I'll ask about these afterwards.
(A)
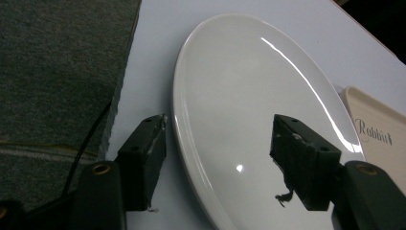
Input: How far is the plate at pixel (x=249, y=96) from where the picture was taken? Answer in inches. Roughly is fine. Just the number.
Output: 7
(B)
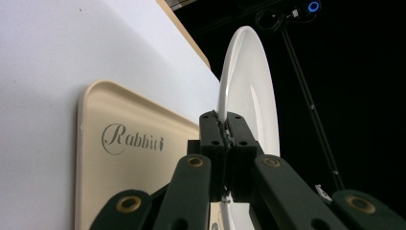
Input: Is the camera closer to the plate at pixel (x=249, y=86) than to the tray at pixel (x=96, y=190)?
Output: No
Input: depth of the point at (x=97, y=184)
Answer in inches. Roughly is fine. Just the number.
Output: 7
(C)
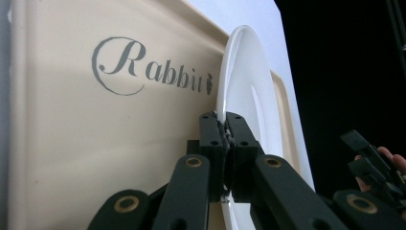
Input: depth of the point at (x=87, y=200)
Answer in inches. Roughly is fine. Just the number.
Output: 3
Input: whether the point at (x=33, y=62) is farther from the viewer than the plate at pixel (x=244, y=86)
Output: No
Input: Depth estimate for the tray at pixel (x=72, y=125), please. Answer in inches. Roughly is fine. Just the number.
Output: 3
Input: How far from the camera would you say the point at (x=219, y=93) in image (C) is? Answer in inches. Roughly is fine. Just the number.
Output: 5
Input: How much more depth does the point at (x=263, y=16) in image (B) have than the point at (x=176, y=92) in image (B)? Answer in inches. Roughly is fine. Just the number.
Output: 32
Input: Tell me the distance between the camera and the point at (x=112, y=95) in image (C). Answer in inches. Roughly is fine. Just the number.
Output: 4
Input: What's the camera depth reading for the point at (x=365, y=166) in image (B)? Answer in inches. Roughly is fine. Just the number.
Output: 40
